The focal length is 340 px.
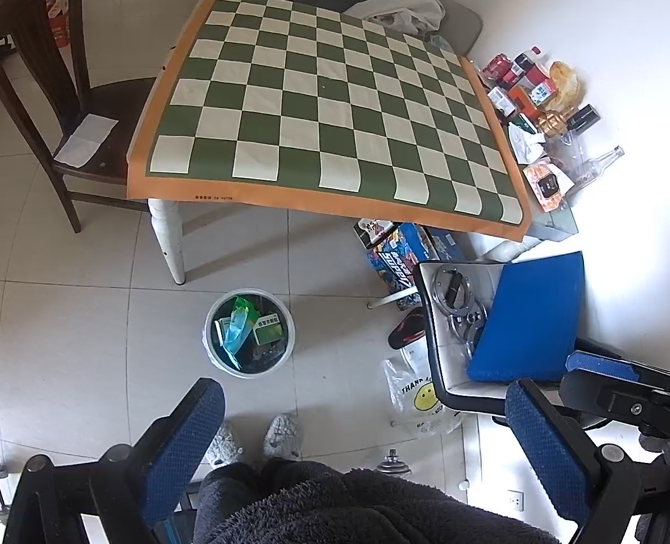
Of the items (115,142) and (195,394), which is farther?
(115,142)

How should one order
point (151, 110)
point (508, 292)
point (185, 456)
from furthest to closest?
point (508, 292) → point (151, 110) → point (185, 456)

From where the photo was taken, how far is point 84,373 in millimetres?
875

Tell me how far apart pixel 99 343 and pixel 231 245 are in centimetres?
61.0

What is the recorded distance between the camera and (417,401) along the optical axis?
3.811 ft

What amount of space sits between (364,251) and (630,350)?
42.09 inches

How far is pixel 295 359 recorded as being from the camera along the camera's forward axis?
116.3 cm

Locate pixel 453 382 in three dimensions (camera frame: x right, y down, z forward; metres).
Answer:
(0.321, 0.301, 0.854)

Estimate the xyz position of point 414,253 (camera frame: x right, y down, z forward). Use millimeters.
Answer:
(275, -66, 1165)

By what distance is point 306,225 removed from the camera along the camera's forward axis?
136.5cm

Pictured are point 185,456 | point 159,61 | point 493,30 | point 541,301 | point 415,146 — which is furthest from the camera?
point 159,61

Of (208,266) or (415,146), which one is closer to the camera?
(415,146)

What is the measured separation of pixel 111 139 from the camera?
0.750 meters

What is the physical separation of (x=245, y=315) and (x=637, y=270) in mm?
1083

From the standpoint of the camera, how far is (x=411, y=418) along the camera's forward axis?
1.152 meters

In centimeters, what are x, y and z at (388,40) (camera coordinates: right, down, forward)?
(14.4, -69.7, 84.3)

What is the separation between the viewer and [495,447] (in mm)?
1119

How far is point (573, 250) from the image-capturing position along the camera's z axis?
0.878 meters

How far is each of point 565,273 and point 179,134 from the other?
102.7 cm

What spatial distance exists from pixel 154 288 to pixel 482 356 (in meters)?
1.074

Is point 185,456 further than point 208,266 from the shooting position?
No

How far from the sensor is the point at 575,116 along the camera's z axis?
2.542 ft

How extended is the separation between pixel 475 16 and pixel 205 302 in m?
1.757
